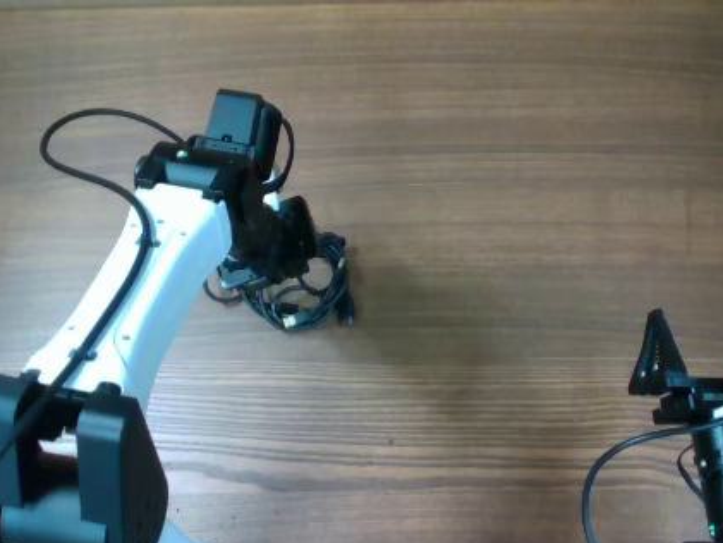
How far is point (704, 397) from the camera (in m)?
0.671
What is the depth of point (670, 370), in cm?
67.3
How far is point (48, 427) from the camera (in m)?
0.476
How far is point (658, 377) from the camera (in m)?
0.683
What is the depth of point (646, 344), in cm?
73.0
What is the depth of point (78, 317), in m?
0.475
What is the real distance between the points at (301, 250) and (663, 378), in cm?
34.7
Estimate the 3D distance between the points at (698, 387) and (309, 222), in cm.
38.0
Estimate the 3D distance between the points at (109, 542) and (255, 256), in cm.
31.1
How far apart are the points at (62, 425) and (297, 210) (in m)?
0.339
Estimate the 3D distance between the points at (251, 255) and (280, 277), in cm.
6.1
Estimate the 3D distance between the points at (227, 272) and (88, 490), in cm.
34.3
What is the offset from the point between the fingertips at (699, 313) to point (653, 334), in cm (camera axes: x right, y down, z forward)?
-4.9, 1.9, -1.6
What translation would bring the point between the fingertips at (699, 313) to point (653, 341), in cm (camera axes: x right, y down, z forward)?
-4.9, 2.5, -1.6
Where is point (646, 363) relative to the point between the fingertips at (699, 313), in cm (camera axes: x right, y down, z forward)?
-5.6, 4.6, -1.8
